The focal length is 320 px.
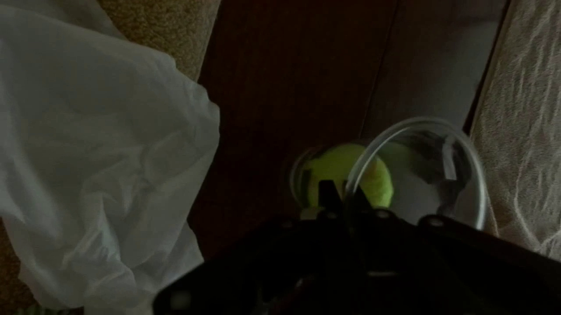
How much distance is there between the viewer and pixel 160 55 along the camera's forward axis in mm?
152

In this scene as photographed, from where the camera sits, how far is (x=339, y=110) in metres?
0.28

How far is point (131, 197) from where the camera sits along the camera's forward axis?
0.15 metres

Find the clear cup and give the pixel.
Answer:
(420, 175)

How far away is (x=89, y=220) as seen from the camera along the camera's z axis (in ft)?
0.47

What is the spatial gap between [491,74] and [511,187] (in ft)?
0.64

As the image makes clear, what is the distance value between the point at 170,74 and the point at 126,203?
65 mm

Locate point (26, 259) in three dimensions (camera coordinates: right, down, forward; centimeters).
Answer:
(-10.5, 4.1, 13.2)

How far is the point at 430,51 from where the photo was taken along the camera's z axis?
33.5cm

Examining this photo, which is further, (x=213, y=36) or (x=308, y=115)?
(x=308, y=115)

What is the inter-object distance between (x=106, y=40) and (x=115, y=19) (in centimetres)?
2.7

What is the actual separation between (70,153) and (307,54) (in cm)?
17.7

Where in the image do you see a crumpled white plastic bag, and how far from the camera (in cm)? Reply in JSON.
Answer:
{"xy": [114, 166], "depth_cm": 15.0}

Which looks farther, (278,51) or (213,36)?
(278,51)

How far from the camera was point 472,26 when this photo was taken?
1.215 ft

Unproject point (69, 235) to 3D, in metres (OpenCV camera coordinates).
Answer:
(-0.092, 0.033, 0.139)

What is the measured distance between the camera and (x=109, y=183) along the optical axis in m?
0.15

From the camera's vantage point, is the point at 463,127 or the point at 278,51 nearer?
the point at 278,51

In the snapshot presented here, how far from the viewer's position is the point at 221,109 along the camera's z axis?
0.22 meters
